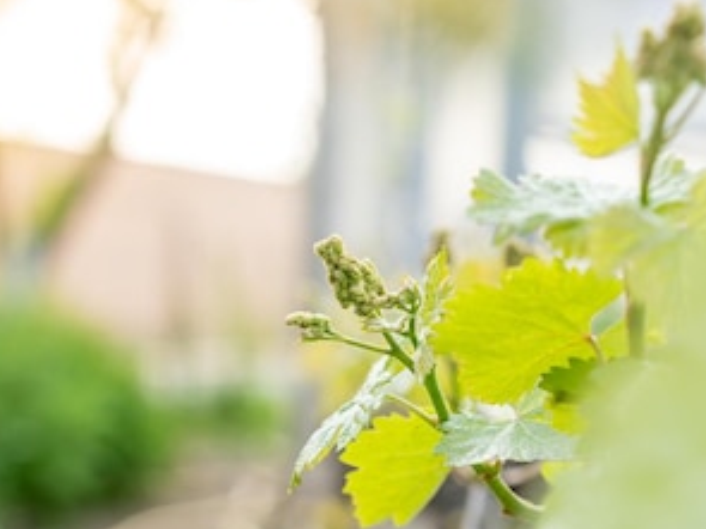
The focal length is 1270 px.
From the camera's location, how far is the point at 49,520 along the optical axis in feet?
16.6

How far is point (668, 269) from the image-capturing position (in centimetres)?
30

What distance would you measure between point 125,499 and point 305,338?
5.42 metres

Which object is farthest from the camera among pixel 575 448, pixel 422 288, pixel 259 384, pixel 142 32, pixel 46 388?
pixel 259 384

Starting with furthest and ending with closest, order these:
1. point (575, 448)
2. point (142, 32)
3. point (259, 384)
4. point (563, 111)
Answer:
point (259, 384)
point (142, 32)
point (563, 111)
point (575, 448)

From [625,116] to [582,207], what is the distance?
0.04m

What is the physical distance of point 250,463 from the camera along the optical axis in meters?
6.74

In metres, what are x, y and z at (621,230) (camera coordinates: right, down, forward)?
(0.06, -0.01, 0.30)

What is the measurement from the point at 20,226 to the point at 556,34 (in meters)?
6.63

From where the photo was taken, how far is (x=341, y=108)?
5.37 meters

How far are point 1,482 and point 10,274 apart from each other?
2445 millimetres

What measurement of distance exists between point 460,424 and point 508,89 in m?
1.08

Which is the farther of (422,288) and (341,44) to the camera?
(341,44)

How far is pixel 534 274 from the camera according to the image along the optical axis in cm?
31

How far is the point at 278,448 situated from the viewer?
7.01m

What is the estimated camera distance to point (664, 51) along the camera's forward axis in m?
0.32

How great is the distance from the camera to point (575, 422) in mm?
317

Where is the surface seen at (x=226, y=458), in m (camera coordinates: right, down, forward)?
(-0.70, 1.07, 6.98)

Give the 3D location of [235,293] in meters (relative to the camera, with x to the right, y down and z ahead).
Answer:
(-0.88, 0.21, 9.48)

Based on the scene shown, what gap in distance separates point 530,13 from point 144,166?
988 centimetres

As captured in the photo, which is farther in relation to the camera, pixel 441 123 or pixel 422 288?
pixel 441 123

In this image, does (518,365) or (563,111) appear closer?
(518,365)

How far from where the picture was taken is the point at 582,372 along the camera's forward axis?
32cm
